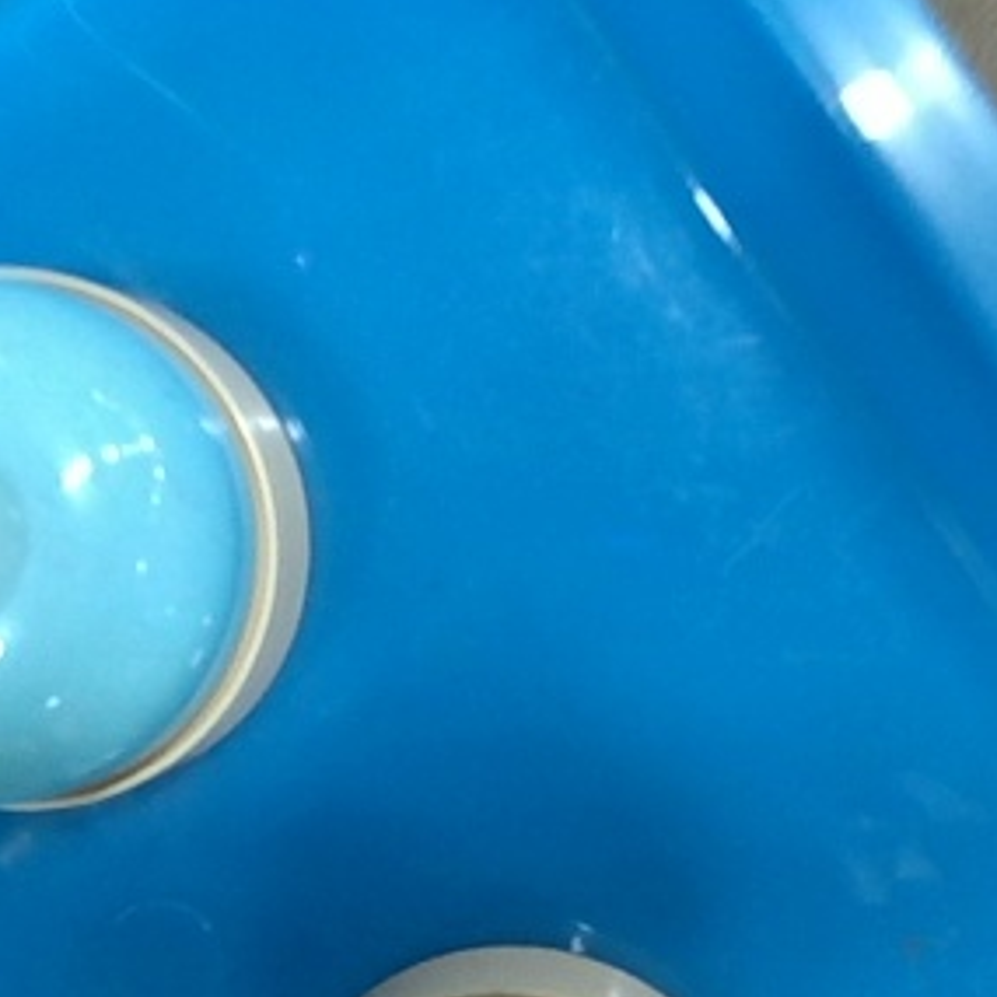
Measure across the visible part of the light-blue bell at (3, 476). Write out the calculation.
Real span ≈ 5.7 cm
Edge pixels: (3, 271), (3, 806)
Span in the image = 806 − 271 = 535 px
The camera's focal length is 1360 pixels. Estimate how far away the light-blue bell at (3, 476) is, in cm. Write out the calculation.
Depth = focal length × real span ÷ span in the image = 1360 × 5.7 ÷ 535 = 14.5 cm
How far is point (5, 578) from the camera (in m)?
0.132
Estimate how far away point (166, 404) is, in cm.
14.3
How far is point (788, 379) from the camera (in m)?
0.166
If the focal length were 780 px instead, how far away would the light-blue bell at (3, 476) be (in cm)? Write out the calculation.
Depth = focal length × real span ÷ span in the image = 780 × 5.7 ÷ 535 = 8.3 cm
